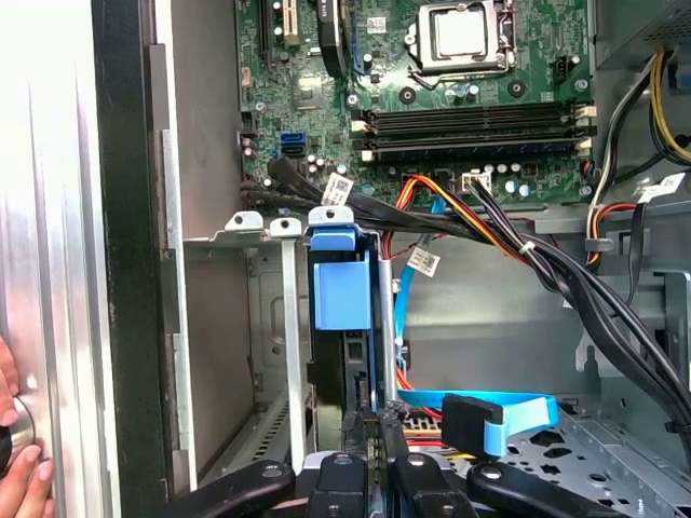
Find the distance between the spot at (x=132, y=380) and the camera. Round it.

6 inches.

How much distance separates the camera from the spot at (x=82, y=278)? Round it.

13 inches.

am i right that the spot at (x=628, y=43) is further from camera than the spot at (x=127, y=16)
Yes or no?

Yes.

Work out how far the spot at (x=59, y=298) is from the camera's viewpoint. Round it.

13 inches.

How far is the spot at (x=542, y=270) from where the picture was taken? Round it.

9 inches.

